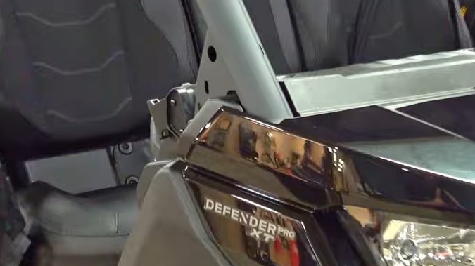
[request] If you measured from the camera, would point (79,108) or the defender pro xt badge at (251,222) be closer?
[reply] The defender pro xt badge at (251,222)
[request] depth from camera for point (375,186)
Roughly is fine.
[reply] 2.1 m
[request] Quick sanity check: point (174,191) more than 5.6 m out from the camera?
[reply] No
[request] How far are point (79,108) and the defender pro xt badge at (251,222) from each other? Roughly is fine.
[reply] 1.4 m
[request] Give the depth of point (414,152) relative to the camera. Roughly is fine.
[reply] 2.1 m
